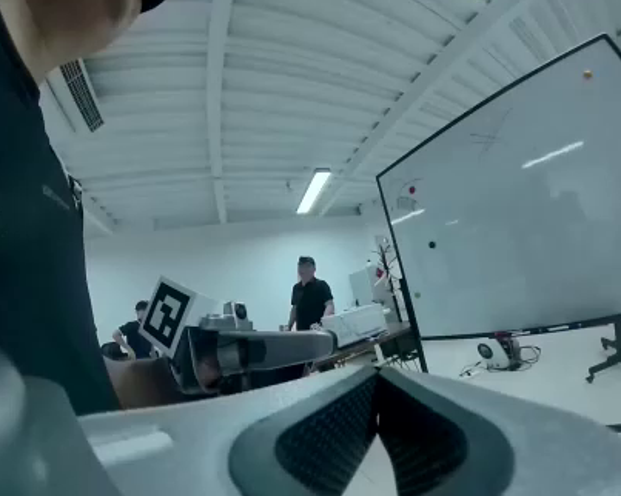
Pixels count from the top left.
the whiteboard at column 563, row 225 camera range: 0.44 m
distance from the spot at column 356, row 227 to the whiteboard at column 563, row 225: 4.25 m
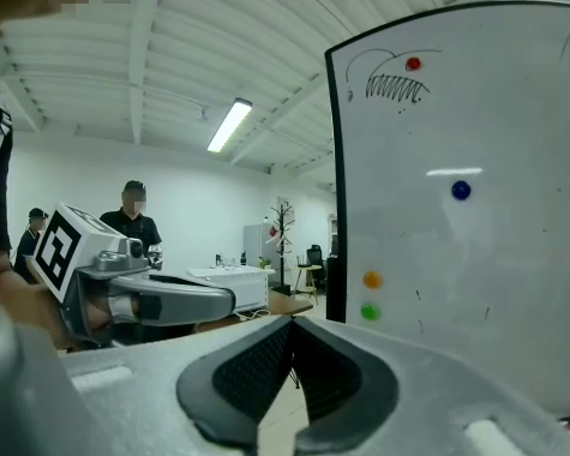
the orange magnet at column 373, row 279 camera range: 0.30 m
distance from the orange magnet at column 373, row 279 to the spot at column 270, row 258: 2.69 m
